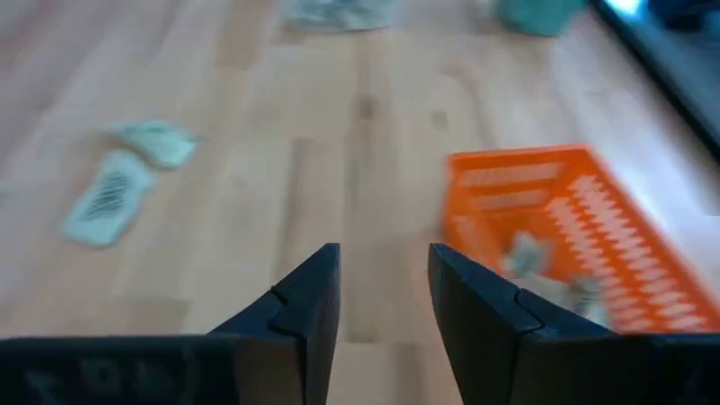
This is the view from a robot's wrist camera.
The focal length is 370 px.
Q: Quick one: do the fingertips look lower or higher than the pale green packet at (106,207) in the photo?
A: In the photo, the fingertips appear lower than the pale green packet at (106,207).
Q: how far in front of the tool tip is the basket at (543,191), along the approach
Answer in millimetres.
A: 158 millimetres more.
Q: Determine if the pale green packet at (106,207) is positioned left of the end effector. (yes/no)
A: Yes.
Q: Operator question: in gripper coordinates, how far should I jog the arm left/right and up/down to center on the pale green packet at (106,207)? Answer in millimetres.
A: The gripper should go 163 millimetres to the left and 26 millimetres down.
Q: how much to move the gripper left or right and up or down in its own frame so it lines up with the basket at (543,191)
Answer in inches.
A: Aligning the claw with the basket at (543,191) in the gripper frame takes 5.0 inches to the right and 1.3 inches down.
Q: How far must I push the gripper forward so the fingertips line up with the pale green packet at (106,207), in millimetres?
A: 109 millimetres along the approach axis.
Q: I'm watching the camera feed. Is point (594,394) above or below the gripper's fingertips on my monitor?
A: In the image, point (594,394) is below the gripper's fingertips.
